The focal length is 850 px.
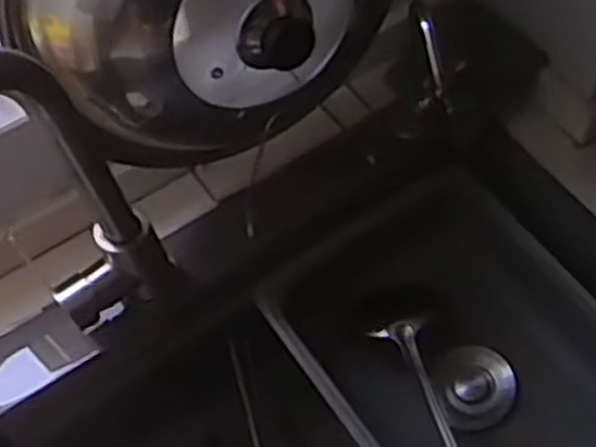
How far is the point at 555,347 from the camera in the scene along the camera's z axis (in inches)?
32.09

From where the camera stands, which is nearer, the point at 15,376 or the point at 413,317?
the point at 15,376

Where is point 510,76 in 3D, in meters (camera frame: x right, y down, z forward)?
(0.221, -0.152, 0.852)

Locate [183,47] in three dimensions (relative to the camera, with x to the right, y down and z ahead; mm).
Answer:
(-98, -156, 759)

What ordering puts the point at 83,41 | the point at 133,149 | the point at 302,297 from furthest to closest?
the point at 302,297 → the point at 133,149 → the point at 83,41

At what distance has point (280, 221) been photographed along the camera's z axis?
0.90 meters

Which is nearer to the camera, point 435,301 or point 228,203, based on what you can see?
point 228,203

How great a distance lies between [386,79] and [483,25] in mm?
115

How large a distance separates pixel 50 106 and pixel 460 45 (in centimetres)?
45.0

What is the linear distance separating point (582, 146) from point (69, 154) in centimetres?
49.1

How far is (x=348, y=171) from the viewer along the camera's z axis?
34.62 inches

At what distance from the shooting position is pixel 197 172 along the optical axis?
837mm

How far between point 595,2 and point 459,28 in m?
0.18

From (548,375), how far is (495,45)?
0.34 meters

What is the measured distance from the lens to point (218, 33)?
75.1cm

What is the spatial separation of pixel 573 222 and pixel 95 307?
0.43m

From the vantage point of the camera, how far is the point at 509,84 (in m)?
0.86

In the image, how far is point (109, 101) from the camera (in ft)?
2.27

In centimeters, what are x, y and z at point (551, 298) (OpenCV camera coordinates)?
(24.9, 7.3, 81.1)

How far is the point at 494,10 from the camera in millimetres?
830

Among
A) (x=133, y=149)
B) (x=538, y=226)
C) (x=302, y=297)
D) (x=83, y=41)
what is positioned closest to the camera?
(x=83, y=41)

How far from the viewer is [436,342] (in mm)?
876
